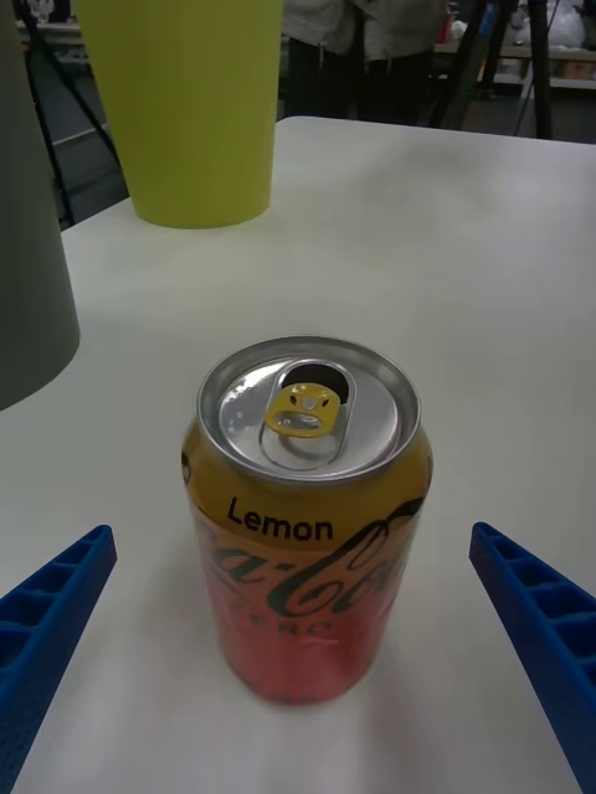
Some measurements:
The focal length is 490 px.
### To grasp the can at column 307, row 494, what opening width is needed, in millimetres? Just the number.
59

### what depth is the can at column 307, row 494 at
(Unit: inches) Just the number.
4

